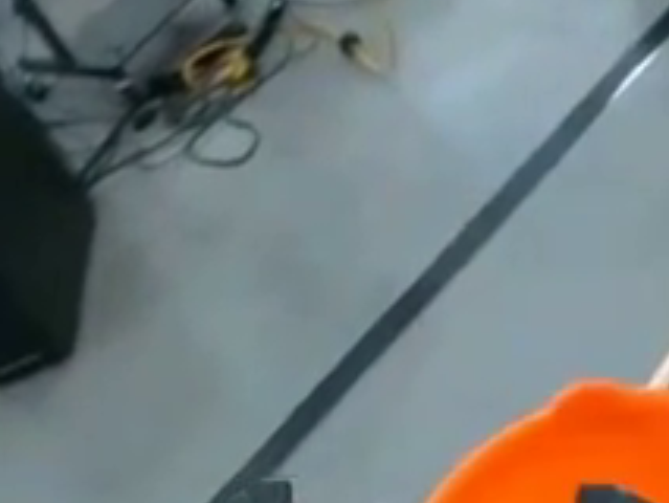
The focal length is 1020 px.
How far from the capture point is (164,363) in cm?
221.7

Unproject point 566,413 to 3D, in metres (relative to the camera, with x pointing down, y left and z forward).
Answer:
(0.066, -0.094, 0.406)

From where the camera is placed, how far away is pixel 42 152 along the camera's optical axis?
258.1 centimetres

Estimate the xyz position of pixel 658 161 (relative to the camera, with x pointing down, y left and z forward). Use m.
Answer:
(-0.170, -0.628, 1.992)

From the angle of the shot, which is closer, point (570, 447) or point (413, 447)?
point (570, 447)

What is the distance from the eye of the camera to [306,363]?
2.02 meters

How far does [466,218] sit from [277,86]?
0.94m

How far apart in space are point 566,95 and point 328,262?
0.64 metres

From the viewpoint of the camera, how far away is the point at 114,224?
8.961 feet

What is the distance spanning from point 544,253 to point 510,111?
497 millimetres

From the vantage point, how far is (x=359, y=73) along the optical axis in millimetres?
2736

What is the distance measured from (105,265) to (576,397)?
90.41 inches

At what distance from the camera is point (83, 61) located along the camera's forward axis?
3.21 metres

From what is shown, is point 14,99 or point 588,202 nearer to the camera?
point 588,202

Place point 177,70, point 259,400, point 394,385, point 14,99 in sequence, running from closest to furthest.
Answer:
point 394,385, point 259,400, point 14,99, point 177,70

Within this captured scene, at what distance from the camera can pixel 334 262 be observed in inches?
86.80

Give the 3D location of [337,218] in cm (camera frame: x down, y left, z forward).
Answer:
(-7.0, -0.8, 231.9)

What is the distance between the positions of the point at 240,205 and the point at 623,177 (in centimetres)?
95.8

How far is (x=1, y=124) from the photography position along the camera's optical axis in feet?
7.99

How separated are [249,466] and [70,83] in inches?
71.65

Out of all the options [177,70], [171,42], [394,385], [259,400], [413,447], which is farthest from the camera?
[171,42]

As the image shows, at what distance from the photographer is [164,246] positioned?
2.54m

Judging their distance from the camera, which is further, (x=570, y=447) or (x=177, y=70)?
(x=177, y=70)
